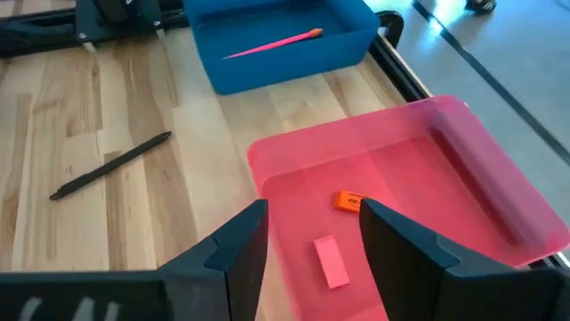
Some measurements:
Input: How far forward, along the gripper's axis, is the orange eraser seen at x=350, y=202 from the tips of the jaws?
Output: Still 7.6 in.
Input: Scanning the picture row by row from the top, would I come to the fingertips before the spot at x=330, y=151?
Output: No.
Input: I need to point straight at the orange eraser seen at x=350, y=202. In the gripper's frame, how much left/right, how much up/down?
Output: Shift 2.2 in to the right and 4.0 in down.
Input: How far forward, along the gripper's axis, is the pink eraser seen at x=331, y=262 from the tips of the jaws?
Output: Still 5.5 in.
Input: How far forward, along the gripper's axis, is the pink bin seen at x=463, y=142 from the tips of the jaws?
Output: Still 9.8 in.
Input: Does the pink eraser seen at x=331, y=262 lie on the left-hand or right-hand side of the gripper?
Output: I'd say right.
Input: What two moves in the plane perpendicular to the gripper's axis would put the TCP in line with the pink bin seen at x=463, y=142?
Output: To line the gripper up with the pink bin seen at x=463, y=142 in its own frame, it should move 8.0 in to the right and 1.9 in down.
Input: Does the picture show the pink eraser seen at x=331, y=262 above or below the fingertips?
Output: In the picture, the pink eraser seen at x=331, y=262 is below the fingertips.
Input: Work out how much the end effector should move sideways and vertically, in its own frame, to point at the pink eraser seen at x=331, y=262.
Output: The in-plane displacement from the gripper axis to the pink eraser seen at x=331, y=262 amounts to 1.2 in to the right and 5.6 in down.
